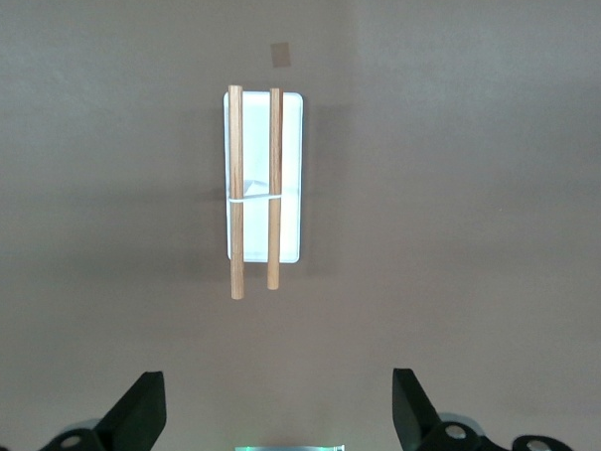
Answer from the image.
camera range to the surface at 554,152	54.3 centimetres
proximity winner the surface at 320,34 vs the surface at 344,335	the surface at 320,34
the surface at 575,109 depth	52.9 centimetres
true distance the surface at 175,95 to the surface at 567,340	71.5 centimetres
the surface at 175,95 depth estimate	51.9 centimetres
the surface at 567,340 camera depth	61.9 centimetres
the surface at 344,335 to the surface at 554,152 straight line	41.2 centimetres
